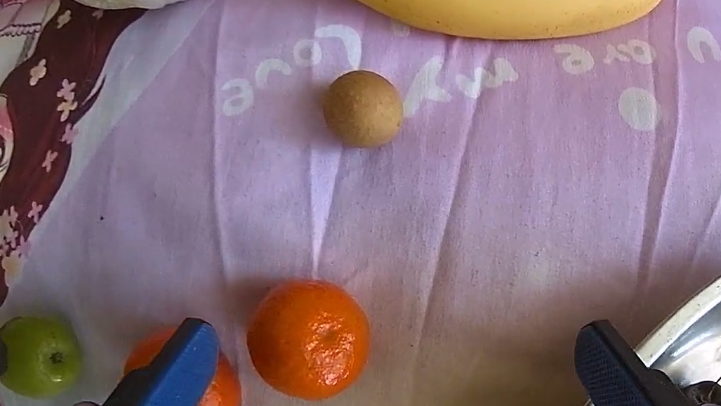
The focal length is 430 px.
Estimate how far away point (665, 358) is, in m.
0.125
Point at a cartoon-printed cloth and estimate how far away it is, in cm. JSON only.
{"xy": [121, 173], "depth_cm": 14.6}
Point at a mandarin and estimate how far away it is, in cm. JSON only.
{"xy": [308, 332], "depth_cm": 11.3}
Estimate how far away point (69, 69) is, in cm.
15.5
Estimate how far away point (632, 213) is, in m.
0.137
